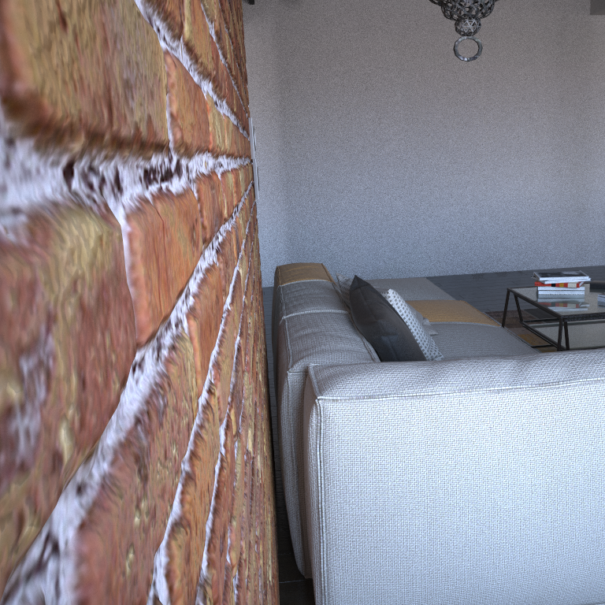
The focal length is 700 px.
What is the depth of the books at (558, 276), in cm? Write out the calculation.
Opposite edges: (534, 277), (588, 276)
Physical size ≈ 30.3 cm
Size in pixels = √((588 − 534)² + (277 − 276)²) = 54 px
Depth = focal length × physical size ÷ size in pixels = 700 × 30.3 ÷ 54 = 392.8 cm
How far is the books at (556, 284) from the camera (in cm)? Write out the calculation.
Opposite edges: (534, 284), (582, 284)
Physical size ≈ 26.9 cm
Size in pixels = 582 − 534 = 48 px
Depth = focal length × physical size ÷ size in pixels = 700 × 26.9 ÷ 48 = 392.3 cm
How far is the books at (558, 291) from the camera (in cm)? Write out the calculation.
Opposite edges: (537, 291), (584, 290)
Physical size ≈ 26.7 cm
Size in pixels = √((584 − 537)² + (291 − 290)²) = 47 px
Depth = focal length × physical size ÷ size in pixels = 700 × 26.7 ÷ 47 = 397.7 cm
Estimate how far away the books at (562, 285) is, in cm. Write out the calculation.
Opposite edges: (536, 286), (584, 286)
Physical size ≈ 27.3 cm
Size in pixels = 584 − 536 = 48 px
Depth = focal length × physical size ÷ size in pixels = 700 × 27.3 ÷ 48 = 398.1 cm
